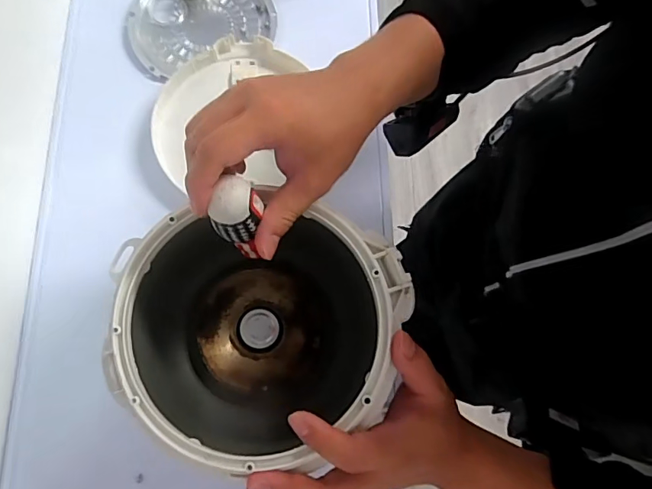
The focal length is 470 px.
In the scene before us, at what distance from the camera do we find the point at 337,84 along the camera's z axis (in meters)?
0.310

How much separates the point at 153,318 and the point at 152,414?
13.3 centimetres

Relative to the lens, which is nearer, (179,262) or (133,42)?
(179,262)

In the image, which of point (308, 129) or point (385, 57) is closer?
point (308, 129)

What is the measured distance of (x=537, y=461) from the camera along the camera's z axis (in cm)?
37.6

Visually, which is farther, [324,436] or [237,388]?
[237,388]

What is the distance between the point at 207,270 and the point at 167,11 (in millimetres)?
395

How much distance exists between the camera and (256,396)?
1.375 ft

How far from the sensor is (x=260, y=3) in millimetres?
630

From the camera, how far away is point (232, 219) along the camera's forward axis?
0.942 feet

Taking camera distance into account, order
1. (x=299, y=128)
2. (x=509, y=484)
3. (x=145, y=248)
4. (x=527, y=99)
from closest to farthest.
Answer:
1. (x=299, y=128)
2. (x=145, y=248)
3. (x=509, y=484)
4. (x=527, y=99)

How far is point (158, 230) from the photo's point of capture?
1.085ft

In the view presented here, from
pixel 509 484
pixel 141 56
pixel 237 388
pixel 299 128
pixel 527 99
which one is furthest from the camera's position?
pixel 141 56

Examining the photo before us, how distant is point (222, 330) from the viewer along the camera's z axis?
430 millimetres

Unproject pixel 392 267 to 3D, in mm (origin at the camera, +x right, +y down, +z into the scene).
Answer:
(47, 16, 344)

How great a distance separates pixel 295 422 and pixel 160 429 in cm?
8.7

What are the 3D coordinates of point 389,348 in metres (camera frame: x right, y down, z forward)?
(0.043, 0.070, 0.326)

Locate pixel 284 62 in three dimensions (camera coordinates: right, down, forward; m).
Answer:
(-0.051, -0.225, 0.577)

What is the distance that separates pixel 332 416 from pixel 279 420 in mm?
48

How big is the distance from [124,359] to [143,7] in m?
0.506

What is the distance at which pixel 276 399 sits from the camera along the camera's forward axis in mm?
422

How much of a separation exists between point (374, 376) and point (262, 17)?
0.514 metres

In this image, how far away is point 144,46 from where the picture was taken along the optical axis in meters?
0.587
